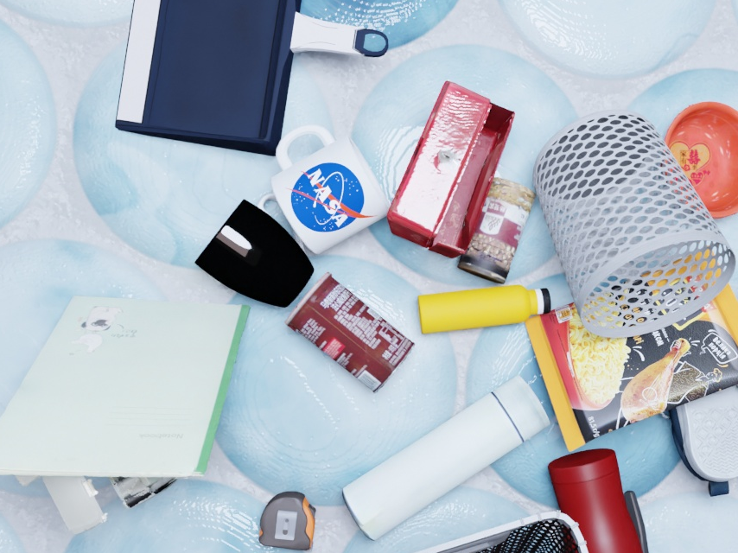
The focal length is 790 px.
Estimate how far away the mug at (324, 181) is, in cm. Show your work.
Opposite edges: (286, 134), (349, 238)
Actual span parallel to the image plane ≈ 12.5 cm
Span in the image = sqrt((349 - 286)^2 + (238 - 134)^2) = 122 px
Depth = focal length * actual span / span in the image = 790 * 12.5 / 122 = 80.9 cm
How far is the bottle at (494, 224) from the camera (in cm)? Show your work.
Opposite edges: (515, 182), (480, 276)
Actual span parallel to the image plane ≈ 11.0 cm
Span in the image = sqrt((515 - 480)^2 + (276 - 182)^2) = 100 px
Depth = focal length * actual span / span in the image = 790 * 11.0 / 100 = 86.9 cm
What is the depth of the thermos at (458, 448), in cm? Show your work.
Opposite edges: (354, 517), (537, 397)
Actual span parallel to the image plane ≈ 23.7 cm
Span in the image = sqrt((537 - 354)^2 + (517 - 397)^2) = 219 px
Depth = focal length * actual span / span in the image = 790 * 23.7 / 219 = 85.5 cm
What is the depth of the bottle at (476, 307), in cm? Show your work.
Opposite edges: (418, 315), (551, 300)
Actual span parallel to the image plane ≈ 14.6 cm
Span in the image = sqrt((551 - 418)^2 + (315 - 300)^2) = 134 px
Depth = focal length * actual span / span in the image = 790 * 14.6 / 134 = 86.1 cm
